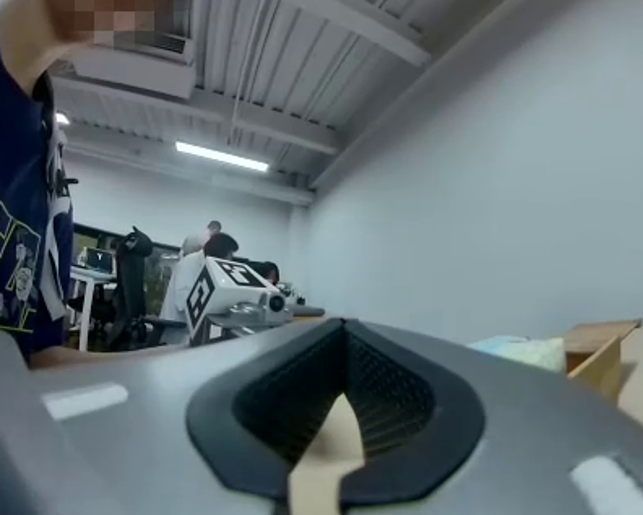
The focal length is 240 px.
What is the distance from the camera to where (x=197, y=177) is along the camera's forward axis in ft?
11.963

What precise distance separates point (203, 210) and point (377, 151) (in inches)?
123.28

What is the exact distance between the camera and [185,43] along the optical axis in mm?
1559

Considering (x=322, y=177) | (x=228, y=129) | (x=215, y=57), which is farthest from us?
(x=322, y=177)

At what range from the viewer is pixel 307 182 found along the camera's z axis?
429.1 cm

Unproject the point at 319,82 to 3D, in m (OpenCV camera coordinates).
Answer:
(-0.058, -1.888, 2.204)

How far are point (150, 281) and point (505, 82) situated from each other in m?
4.975

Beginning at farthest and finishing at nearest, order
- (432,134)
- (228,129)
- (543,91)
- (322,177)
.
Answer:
(322,177) → (228,129) → (432,134) → (543,91)

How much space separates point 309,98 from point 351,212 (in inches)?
57.56

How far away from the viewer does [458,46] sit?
1196mm

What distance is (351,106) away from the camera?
8.366ft

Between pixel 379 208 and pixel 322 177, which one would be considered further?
pixel 322 177

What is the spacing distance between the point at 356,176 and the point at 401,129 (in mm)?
841

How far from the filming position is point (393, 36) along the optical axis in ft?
4.313

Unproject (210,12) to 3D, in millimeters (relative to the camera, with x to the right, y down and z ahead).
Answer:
(-1064, -2064, 1370)

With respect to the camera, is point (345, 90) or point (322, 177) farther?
point (322, 177)

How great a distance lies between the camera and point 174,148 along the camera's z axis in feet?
11.311

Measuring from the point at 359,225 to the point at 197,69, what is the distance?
2527mm

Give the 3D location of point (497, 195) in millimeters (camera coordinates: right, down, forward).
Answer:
(980, -303, 1124)

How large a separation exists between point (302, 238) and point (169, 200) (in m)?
2.385

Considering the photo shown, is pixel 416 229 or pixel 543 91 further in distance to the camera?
pixel 416 229

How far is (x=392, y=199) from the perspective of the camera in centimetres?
203.4

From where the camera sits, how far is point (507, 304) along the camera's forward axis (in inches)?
41.98
